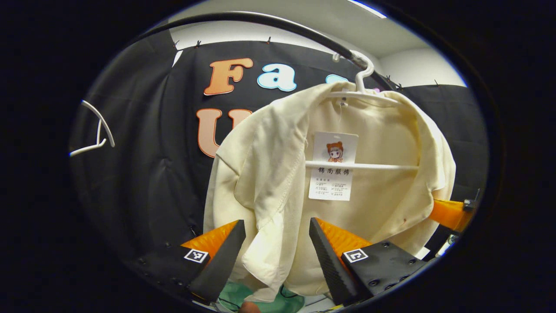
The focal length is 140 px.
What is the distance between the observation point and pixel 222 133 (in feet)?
2.45

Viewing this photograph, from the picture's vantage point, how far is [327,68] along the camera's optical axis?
0.76 metres

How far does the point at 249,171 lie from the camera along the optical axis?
0.16 m

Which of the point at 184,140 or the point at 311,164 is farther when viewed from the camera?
the point at 184,140

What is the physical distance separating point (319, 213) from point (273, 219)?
0.236 ft

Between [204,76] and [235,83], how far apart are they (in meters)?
0.24

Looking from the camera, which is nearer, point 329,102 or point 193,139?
point 329,102

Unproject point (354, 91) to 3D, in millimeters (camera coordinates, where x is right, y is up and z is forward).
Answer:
(95, 96, 136)

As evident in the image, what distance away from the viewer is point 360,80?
0.419 feet

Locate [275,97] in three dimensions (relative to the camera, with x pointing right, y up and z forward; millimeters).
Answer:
(-19, 421, 757)

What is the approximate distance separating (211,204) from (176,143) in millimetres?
808

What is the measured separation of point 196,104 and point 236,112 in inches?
11.07

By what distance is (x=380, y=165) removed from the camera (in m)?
0.14

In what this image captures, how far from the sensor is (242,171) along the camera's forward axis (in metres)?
0.17

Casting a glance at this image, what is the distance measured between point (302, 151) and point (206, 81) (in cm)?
89.9

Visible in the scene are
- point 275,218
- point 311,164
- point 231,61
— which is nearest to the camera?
point 275,218

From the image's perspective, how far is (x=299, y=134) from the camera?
133 millimetres

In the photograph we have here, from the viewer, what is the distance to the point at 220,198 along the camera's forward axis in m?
0.16

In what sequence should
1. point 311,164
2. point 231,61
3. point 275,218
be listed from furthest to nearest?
point 231,61 → point 311,164 → point 275,218

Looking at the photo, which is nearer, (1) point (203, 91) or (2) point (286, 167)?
(2) point (286, 167)

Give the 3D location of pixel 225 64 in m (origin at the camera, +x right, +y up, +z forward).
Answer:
(-0.353, 0.715, 0.665)

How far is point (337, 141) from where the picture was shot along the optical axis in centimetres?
15.5

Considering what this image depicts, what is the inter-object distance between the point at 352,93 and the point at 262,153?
0.14 m
